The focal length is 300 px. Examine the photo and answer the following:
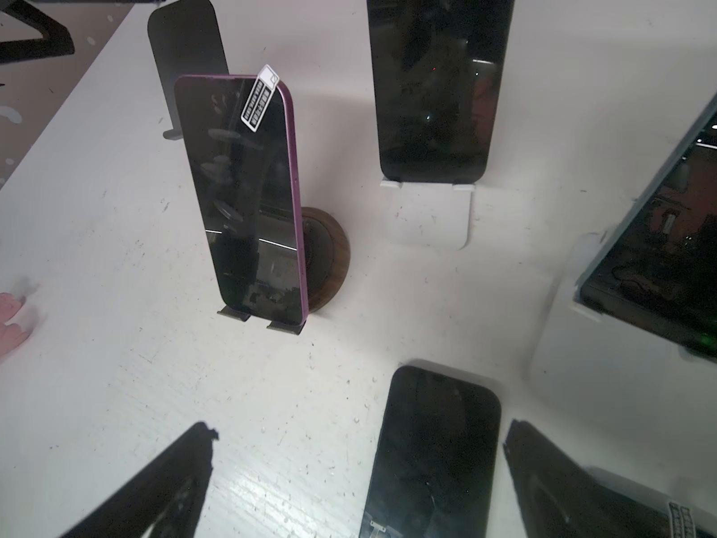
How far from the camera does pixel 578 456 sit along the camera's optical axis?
0.18m

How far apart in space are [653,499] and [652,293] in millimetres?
116

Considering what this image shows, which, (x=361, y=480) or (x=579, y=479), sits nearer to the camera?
(x=579, y=479)

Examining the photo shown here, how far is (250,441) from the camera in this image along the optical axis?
0.23 m

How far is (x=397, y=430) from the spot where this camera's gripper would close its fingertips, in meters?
0.12

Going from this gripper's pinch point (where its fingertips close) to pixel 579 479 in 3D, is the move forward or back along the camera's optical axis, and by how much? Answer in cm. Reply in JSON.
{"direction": "back", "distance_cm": 2.6}

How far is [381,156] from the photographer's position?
0.694 ft

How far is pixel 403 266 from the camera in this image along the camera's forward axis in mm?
245

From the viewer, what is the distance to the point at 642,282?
0.14 m

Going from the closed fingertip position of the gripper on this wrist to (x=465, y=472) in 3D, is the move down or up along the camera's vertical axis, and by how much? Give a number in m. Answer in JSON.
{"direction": "down", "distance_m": 0.068}

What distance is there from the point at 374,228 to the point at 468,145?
99 millimetres

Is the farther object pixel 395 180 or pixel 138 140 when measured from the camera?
pixel 138 140

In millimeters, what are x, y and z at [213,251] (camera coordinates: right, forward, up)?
(-101, 211, 11)

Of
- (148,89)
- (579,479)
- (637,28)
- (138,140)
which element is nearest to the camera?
(579,479)

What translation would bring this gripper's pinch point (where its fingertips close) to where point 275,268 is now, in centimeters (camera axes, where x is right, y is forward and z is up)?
(-5.6, 10.2, 5.0)

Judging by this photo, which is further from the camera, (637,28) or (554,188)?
(637,28)

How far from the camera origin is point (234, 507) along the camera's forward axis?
21.9 centimetres

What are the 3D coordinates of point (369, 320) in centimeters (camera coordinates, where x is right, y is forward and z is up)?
(0.9, 23.8, -3.8)

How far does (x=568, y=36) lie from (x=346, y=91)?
8.36 inches

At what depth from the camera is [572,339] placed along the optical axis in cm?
19.7

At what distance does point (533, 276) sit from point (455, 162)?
0.320 ft

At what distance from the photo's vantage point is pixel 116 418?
0.866ft

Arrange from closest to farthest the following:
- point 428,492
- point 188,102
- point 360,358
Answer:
point 188,102, point 428,492, point 360,358

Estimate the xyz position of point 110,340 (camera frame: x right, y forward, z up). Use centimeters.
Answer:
(-23.6, 29.0, -6.4)

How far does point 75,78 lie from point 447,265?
0.65 m

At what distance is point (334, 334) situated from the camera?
0.24 m

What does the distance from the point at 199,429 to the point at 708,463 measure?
26.3cm
